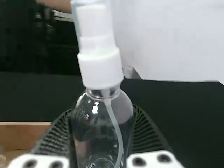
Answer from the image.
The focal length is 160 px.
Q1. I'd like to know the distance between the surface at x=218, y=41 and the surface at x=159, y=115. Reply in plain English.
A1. They're about 39.5 cm apart.

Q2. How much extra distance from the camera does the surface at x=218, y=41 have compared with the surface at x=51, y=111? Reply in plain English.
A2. 21.9 cm, approximately.

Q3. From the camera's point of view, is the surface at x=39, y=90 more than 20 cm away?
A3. Yes.

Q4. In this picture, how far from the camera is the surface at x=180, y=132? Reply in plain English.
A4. Estimated at 30.8 cm.

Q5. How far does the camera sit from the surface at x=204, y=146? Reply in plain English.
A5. It's about 28.3 cm away.

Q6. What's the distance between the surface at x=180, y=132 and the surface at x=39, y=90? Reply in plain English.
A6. Estimated: 32.6 cm.

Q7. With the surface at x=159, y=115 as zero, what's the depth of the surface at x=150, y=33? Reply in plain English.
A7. 64.8 cm.

